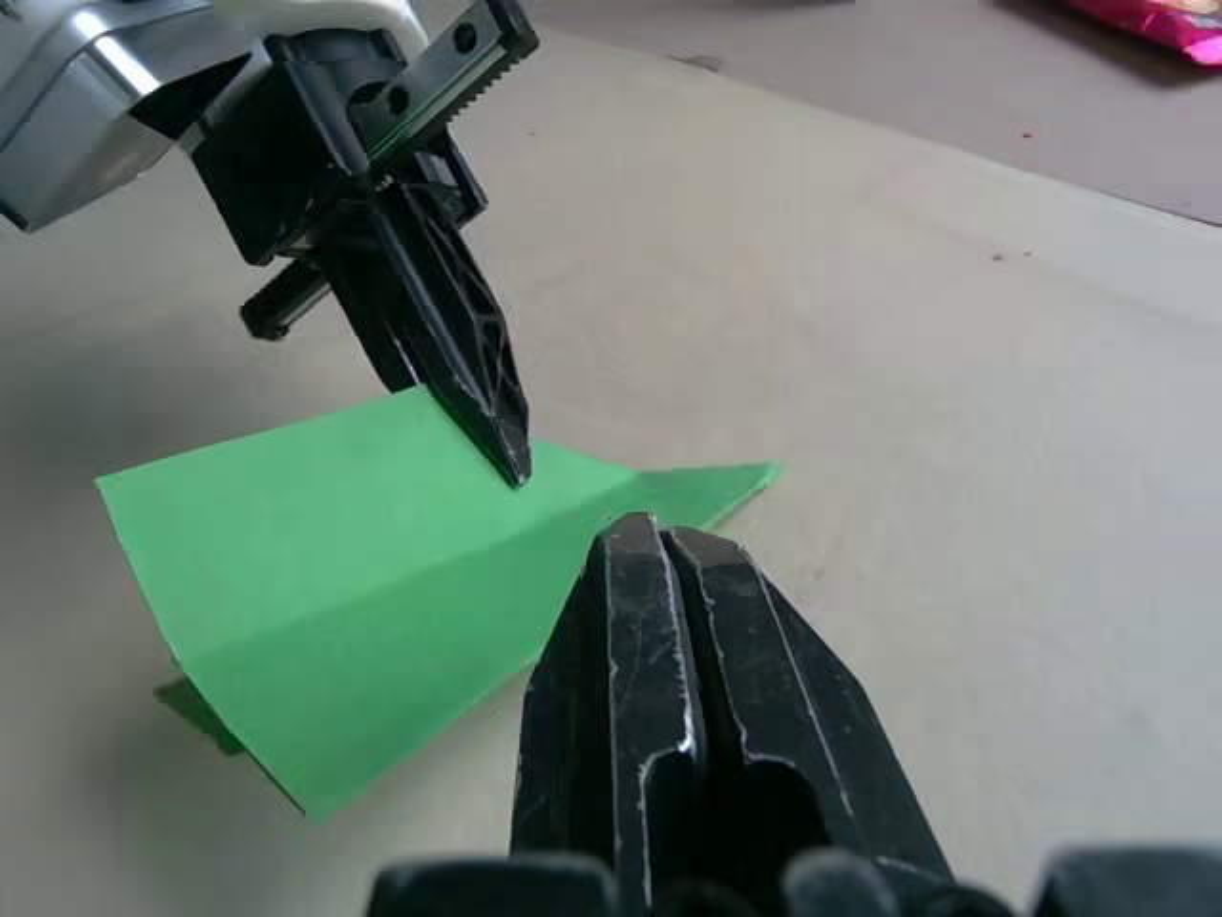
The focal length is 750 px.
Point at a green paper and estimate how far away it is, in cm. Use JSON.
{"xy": [346, 577], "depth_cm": 14.5}
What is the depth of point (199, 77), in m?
0.150
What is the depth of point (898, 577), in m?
0.173
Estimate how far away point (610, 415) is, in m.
0.221
